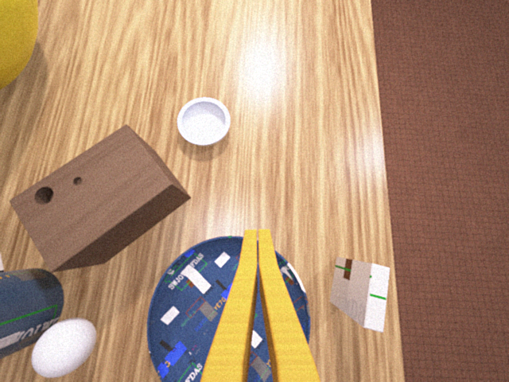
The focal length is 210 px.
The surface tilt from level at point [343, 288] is 90 degrees.
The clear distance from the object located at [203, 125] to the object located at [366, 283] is 17.0 cm.
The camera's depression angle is 77 degrees.
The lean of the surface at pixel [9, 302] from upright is 0 degrees.
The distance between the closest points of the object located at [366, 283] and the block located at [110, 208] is 16.1 cm.
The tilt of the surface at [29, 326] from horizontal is 90 degrees.
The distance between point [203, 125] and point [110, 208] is 12.8 cm.
